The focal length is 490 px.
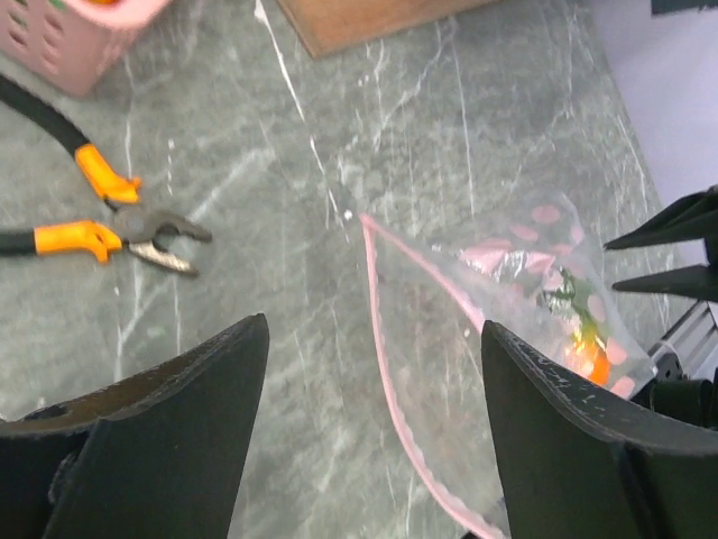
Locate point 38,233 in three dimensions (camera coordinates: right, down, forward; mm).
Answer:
(-151, -17, 239)

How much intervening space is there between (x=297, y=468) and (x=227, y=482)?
0.195m

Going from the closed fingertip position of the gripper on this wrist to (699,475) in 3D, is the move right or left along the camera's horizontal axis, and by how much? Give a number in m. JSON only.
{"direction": "right", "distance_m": 0.028}

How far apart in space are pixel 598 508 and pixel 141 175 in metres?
0.287

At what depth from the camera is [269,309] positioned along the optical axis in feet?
1.022

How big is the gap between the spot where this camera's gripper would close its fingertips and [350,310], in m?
0.197

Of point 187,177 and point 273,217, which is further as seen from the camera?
point 273,217

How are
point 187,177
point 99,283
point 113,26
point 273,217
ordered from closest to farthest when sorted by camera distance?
point 113,26 < point 99,283 < point 187,177 < point 273,217

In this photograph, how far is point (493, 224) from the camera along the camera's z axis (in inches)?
18.17

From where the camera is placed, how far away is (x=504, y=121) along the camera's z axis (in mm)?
514

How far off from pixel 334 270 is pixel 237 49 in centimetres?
16.8

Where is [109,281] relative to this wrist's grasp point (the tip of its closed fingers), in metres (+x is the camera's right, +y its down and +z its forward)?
(-0.136, -0.012, 0.115)

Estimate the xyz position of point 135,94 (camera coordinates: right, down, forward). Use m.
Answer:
(-0.132, -0.103, 0.296)

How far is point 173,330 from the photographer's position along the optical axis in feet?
0.905

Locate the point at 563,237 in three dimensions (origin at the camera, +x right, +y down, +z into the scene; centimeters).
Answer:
(22.5, -3.5, 51.6)

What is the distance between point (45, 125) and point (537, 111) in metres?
0.494

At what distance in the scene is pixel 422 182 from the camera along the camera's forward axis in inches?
16.52

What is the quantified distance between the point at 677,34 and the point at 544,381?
2.605 feet

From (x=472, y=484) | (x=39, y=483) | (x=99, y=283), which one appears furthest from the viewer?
(x=472, y=484)

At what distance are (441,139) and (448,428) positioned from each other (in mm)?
256

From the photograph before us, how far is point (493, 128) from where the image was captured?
0.500 meters

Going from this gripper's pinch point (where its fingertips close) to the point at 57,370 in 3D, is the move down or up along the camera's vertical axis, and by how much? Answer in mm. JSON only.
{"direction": "down", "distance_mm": 30}

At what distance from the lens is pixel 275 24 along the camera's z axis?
369 mm

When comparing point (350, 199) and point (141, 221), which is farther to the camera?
point (350, 199)

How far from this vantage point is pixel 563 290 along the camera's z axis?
492mm

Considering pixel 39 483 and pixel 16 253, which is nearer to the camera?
pixel 39 483

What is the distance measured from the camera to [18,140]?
257mm
